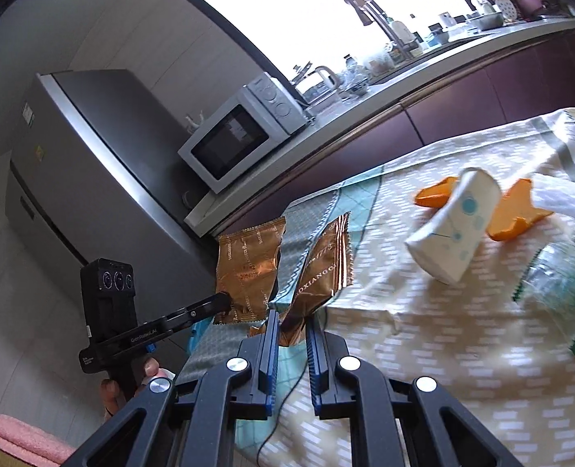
* **the grey fridge at (85,169) depth value:** 618 mm
* **the crushed white paper cup at (454,230) depth from viewpoint:** 141 mm
* **measured depth of the point at (349,455):** 115 mm
* **the grey fridge at (85,169) ↔ the crushed white paper cup at (454,230) distance:** 946 mm
* **closest to lens, the point at (307,133) or the point at (153,81):** the point at (307,133)
* **viewer distance to the point at (452,131):** 572 mm
